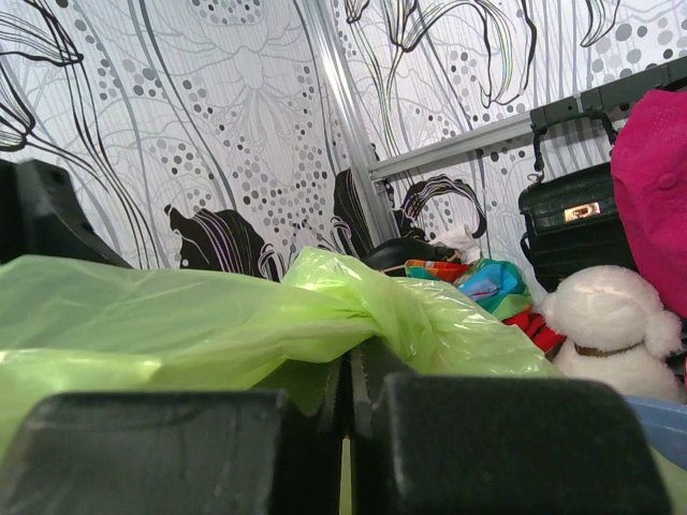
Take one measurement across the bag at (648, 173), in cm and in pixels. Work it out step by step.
Actual size ~ 21.5 cm
Edge pixels: (648, 92), (648, 281)
Size in the image = 281 - 92 = 189 px
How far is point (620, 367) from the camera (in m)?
0.505
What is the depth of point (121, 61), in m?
0.610
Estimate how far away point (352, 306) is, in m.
0.119
